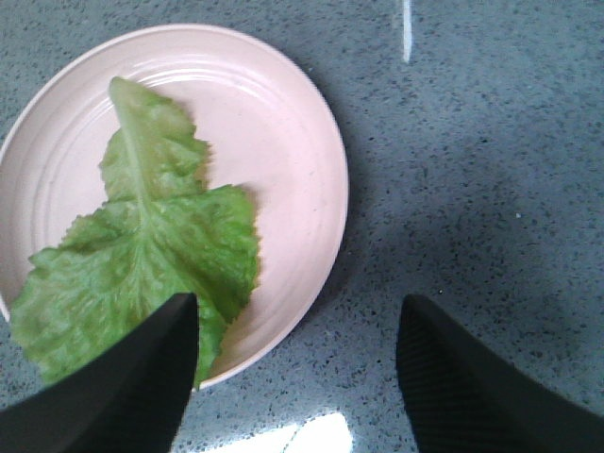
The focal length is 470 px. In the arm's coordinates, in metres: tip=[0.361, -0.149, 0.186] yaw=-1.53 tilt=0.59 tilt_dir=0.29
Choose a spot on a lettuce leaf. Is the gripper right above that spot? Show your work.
Lettuce leaf: at (164, 236)
Going straight down, the gripper lands at: (335, 317)
Gap right in the image ≈ -0.088 m
Gap up in the image ≈ 0.041 m
Image right, in the arm's axes = (cos(yaw), sin(yaw)) = (cos(-1.53), sin(-1.53)) = (0.041, -0.999)
Image up, in the arm's axes = (-sin(yaw), cos(yaw)) = (0.999, 0.041)
Move = gap right × image right + gap up × image up = -0.088 × (0.041, -0.999) + 0.041 × (0.999, 0.041) = (0.037, 0.090) m
Target = tip + move = (0.361, -0.149) + (0.037, 0.090) = (0.398, -0.059) m
Length of the move = √(0.037² + 0.090²) = 0.097 m
Lined up (within 0.02 m)? 0.097 ≥ 0.02, so no
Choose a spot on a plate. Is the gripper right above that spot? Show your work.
Plate: at (265, 120)
Going straight down, the gripper lands at: (335, 317)
Gap right in the image ≈ -0.040 m
Gap up in the image ≈ 0.110 m
Image right, in the arm's axes = (cos(yaw), sin(yaw)) = (cos(-1.53), sin(-1.53)) = (0.041, -0.999)
Image up, in the arm's axes = (-sin(yaw), cos(yaw)) = (0.999, 0.041)
Move = gap right × image right + gap up × image up = -0.040 × (0.041, -0.999) + 0.110 × (0.999, 0.041) = (0.108, 0.044) m
Target = tip + move = (0.361, -0.149) + (0.108, 0.044) = (0.469, -0.105) m
Length of the move = √(0.108² + 0.044²) = 0.117 m
Lined up (within 0.02 m)? 0.117 ≥ 0.02, so no
